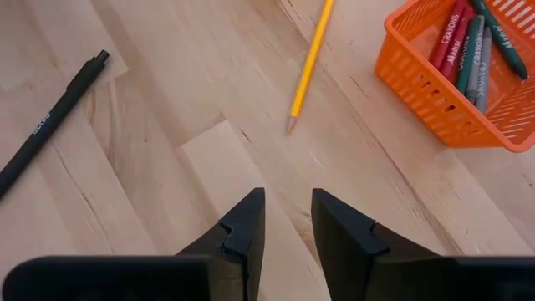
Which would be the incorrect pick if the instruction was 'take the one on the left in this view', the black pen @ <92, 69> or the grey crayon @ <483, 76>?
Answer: The grey crayon
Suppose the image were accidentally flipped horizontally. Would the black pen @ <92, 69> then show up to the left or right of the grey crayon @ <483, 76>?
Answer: Right
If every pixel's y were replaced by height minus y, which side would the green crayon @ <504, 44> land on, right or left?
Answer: Right
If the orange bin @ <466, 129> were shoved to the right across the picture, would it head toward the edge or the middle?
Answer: The edge
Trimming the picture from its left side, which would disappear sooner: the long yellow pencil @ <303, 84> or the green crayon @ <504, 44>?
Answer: The long yellow pencil
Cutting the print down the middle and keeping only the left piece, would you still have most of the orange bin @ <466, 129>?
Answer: No
